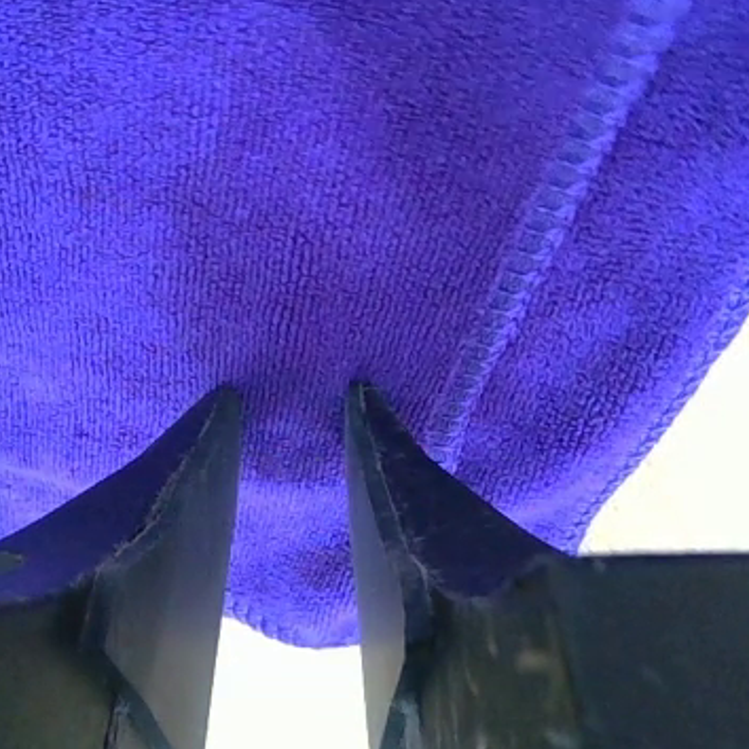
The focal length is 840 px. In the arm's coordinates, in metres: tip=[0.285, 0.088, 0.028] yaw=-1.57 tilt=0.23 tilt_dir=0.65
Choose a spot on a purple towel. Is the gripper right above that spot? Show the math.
Purple towel: at (68, 106)
Going straight down, the gripper lands at: (290, 406)
Offset right in the image ≈ -0.029 m
Offset up in the image ≈ 0.057 m
Image right, in the arm's axes = (cos(yaw), sin(yaw)) = (cos(-1.57), sin(-1.57)) = (0.001, -1.000)
Image up, in the arm's axes = (-sin(yaw), cos(yaw)) = (1.000, 0.001)
Move = offset right × image right + offset up × image up = -0.029 × (0.001, -1.000) + 0.057 × (1.000, 0.001) = (0.057, 0.029) m
New position = tip + move = (0.285, 0.088) + (0.057, 0.029) = (0.342, 0.117) m
Distance to move = √(0.057² + 0.029²) = 0.064 m
Lined up (within 0.02 m)? 0.064 ≥ 0.02, so no
